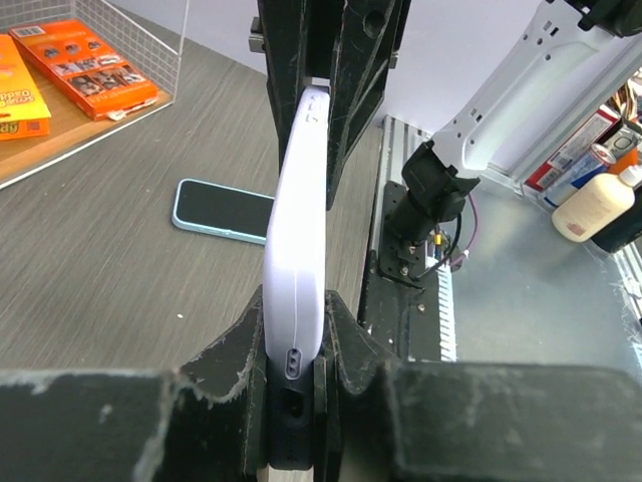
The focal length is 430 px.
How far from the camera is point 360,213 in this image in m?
0.65

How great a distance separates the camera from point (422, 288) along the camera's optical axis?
1.950 feet

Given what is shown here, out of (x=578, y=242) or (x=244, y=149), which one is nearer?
(x=244, y=149)

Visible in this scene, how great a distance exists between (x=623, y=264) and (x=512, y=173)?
275 millimetres

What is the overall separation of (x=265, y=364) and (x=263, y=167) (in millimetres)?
561

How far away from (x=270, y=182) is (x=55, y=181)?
26.7cm

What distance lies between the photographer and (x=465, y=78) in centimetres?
79.0

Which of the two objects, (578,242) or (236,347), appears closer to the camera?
(236,347)

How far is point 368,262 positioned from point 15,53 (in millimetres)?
502

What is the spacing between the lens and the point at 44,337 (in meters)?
0.37

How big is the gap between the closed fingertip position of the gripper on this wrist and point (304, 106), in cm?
6.9

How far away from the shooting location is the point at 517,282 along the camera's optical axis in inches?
27.18

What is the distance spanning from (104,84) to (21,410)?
24.40 inches

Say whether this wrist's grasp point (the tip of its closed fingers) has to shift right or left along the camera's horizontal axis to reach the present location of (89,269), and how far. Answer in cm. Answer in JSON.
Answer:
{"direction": "left", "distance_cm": 22.6}

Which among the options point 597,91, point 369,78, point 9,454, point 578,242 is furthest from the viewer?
point 578,242

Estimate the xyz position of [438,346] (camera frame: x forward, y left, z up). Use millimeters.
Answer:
(544, -146, -132)

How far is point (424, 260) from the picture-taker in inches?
24.58

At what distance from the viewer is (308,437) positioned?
9.5 cm

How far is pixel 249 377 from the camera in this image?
75 millimetres

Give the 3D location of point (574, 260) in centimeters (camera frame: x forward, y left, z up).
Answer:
(79.7, -45.8, -3.6)

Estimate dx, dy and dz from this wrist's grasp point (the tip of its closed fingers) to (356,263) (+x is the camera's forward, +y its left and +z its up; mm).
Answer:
(435, -56, -12)

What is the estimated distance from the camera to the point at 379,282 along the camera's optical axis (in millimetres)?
574

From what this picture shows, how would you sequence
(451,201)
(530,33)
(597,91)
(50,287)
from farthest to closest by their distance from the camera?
(597,91) > (451,201) > (530,33) > (50,287)

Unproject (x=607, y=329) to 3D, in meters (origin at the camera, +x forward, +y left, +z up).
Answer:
(0.706, -0.459, -0.143)

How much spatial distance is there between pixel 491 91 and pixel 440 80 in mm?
347

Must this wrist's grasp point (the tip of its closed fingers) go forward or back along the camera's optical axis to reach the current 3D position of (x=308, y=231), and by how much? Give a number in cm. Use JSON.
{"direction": "back", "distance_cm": 5.6}

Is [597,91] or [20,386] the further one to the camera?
[597,91]
